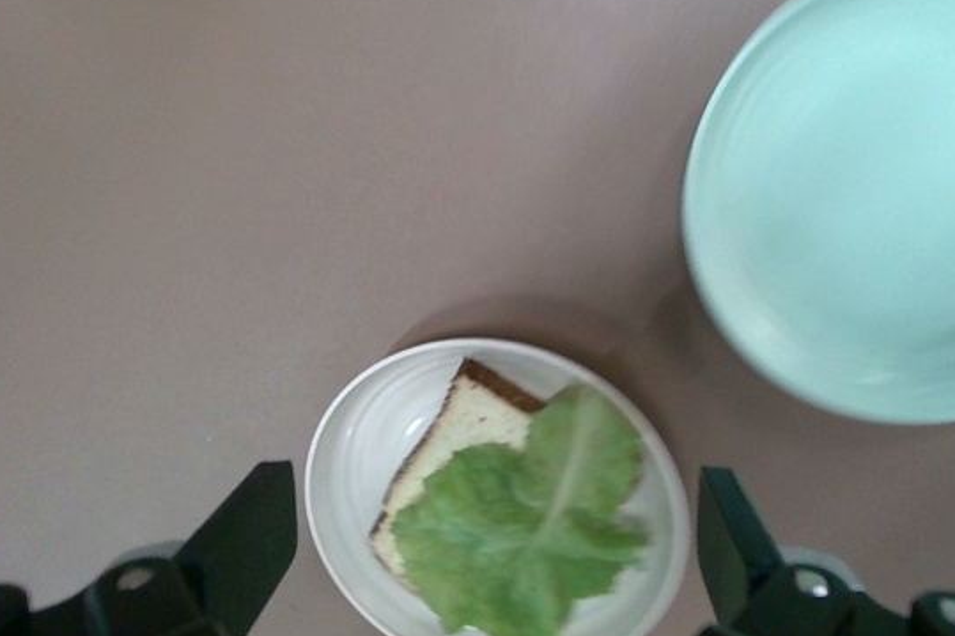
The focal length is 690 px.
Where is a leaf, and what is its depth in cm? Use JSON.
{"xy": [511, 537], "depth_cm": 34.9}
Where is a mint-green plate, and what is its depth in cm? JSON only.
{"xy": [895, 202], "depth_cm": 30.1}
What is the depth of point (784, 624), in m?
0.095
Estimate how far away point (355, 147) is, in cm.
34.0
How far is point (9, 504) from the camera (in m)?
0.431
